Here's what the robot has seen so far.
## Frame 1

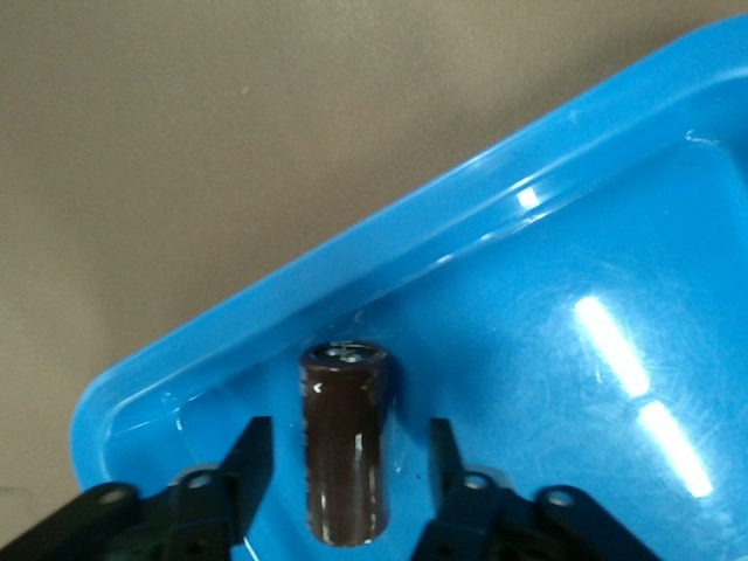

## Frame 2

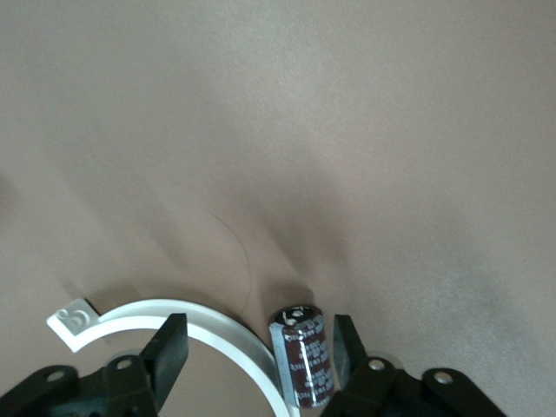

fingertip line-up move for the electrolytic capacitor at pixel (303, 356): 2.2 centimetres right, 1.3 centimetres down
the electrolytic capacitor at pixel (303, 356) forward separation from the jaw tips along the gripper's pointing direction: 0.7 centimetres
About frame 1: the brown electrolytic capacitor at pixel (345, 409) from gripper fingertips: 4.5 centimetres
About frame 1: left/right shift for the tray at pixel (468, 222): 3.5 centimetres right
